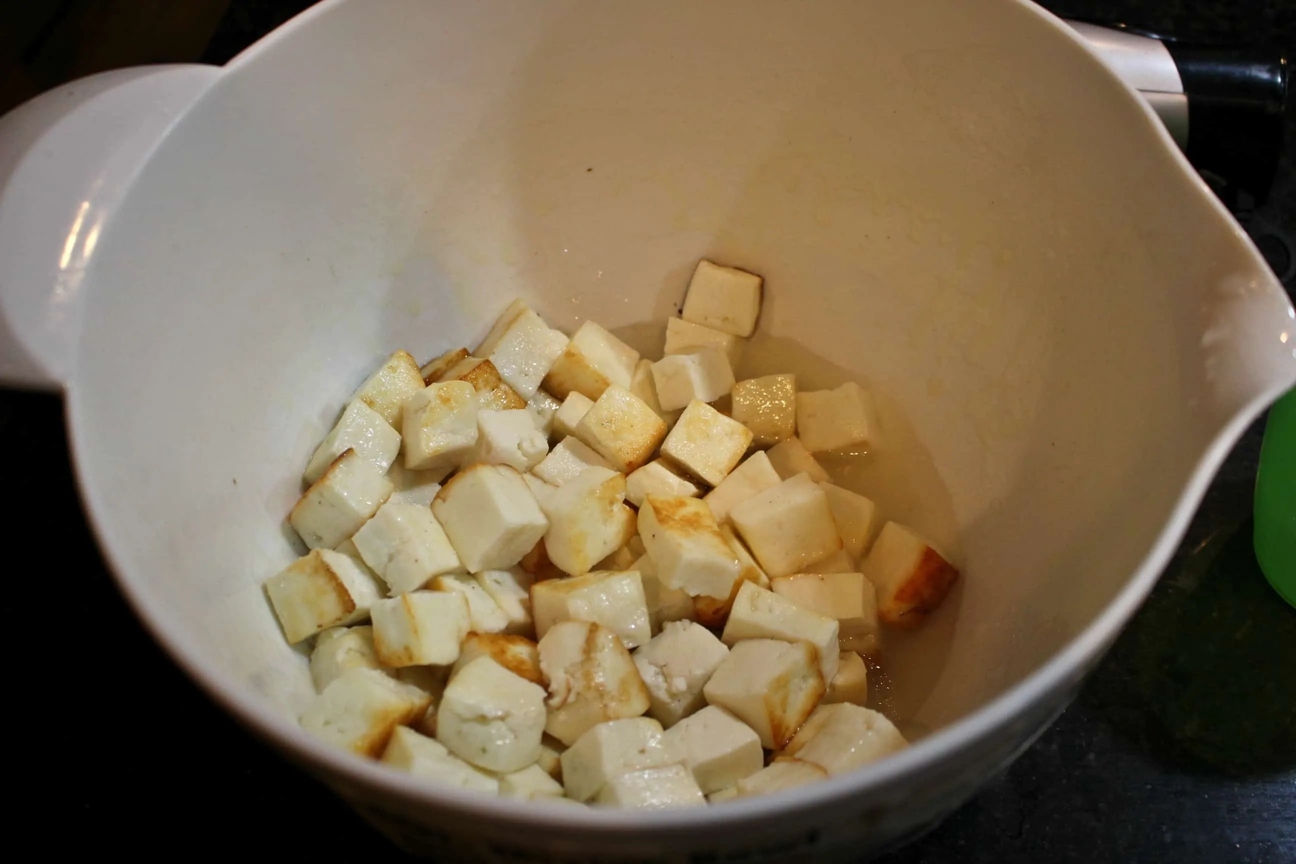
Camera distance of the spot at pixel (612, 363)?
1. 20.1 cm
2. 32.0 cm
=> 2.
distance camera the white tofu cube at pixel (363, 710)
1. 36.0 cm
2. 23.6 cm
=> 2.
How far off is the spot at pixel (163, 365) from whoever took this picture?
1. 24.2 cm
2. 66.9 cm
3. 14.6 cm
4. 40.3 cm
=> 1.
